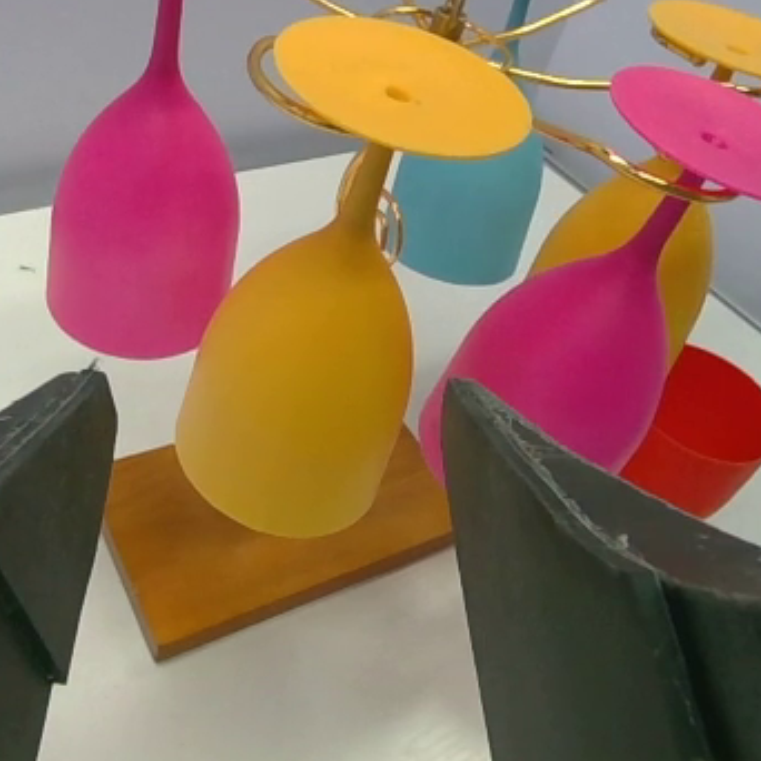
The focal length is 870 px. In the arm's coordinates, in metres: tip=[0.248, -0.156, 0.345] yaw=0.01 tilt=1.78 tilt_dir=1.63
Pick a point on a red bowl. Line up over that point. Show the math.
Red bowl: pixel (715, 430)
Where the gripper would land: below the picture
Offset right in the picture: about 0.274 m
Offset up in the picture: about 0.219 m
Picture right, in the arm's axes = (cos(yaw), sin(yaw)) = (cos(0.01), sin(0.01)) = (1.000, 0.010)
Picture up, in the arm's axes = (-sin(yaw), cos(yaw)) = (-0.010, 1.000)
Move = offset right * picture right + offset up * picture up = 0.274 * (1.000, 0.010) + 0.219 * (-0.010, 1.000) = (0.272, 0.222) m
New position = tip + move = (0.248, -0.156) + (0.272, 0.222) = (0.520, 0.066) m
Length of the move = sqrt(0.272^2 + 0.222^2) = 0.351 m
Lined up already (within 0.02 m)? 0.351 >= 0.02, so no
